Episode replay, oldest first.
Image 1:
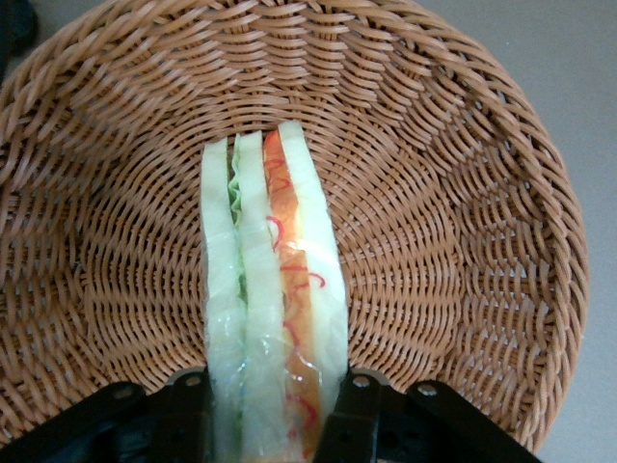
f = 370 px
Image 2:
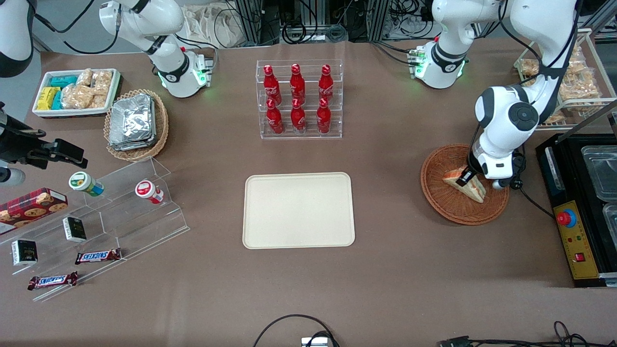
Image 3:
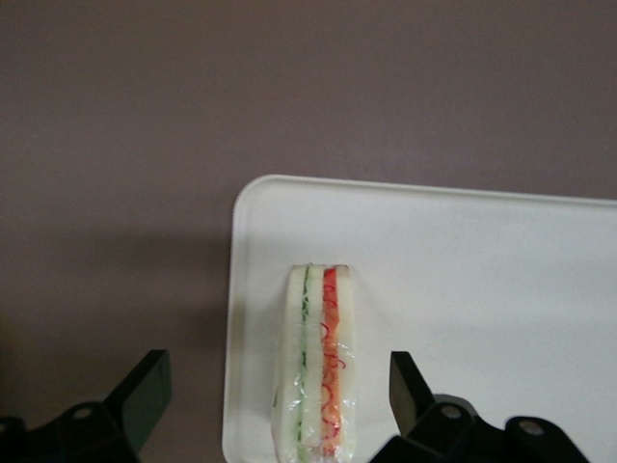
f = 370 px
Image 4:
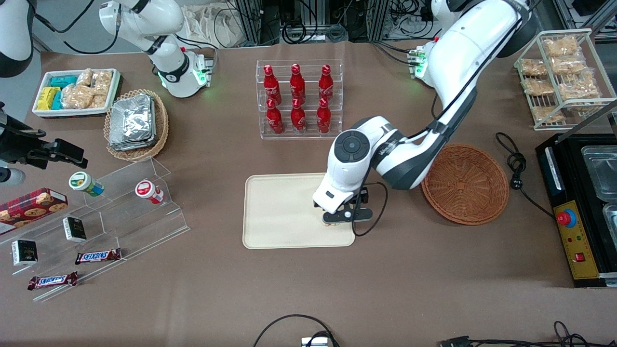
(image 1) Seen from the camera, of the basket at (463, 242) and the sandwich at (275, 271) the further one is the basket.
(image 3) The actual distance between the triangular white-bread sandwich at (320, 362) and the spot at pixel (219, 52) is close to 25.5cm.
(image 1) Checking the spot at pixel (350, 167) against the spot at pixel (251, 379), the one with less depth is the spot at pixel (251, 379).
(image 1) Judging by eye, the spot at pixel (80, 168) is 19.0cm from the camera.
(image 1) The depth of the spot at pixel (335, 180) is 20.1cm.
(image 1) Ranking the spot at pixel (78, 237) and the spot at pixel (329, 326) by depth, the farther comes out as the spot at pixel (78, 237).
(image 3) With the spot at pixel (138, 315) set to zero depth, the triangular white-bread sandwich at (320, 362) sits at -9.1cm.
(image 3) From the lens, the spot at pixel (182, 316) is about 32.4cm away.
